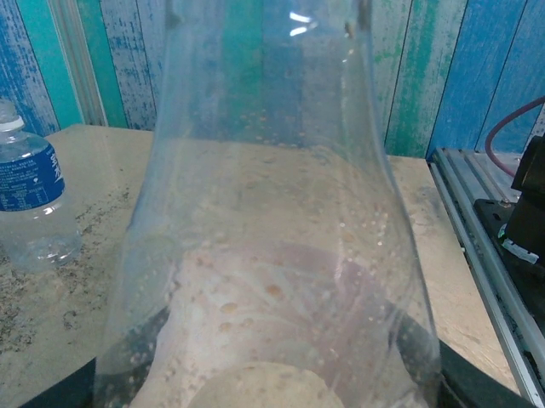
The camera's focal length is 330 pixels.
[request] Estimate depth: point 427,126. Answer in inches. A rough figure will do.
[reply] Approximately 24 inches.
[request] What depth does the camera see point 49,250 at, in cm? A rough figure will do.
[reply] Approximately 32 centimetres.
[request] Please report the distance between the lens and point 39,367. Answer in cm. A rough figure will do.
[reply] Approximately 24 centimetres.
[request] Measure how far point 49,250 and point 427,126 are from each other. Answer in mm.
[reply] Approximately 612 millimetres.
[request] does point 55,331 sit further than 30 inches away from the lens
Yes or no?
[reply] No.
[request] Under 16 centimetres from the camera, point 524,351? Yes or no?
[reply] No.
